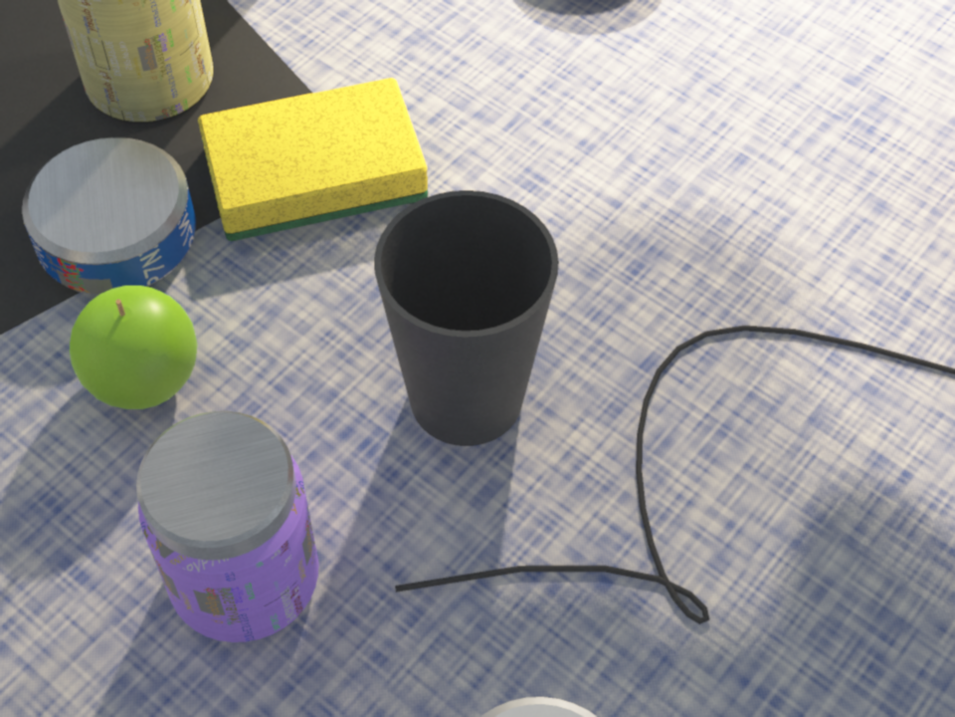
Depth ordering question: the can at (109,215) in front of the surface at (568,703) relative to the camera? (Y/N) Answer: N
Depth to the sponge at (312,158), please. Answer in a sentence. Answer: The camera sees the sponge at (312,158) at a depth of 771 millimetres.
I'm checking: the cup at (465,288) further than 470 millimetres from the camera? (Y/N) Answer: Y
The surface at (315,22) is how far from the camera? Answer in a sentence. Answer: In camera coordinates, the surface at (315,22) has a depth of 867 millimetres.
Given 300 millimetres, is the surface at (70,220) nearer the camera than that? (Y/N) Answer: N
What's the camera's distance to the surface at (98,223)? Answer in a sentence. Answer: In camera coordinates, the surface at (98,223) has a depth of 734 millimetres.
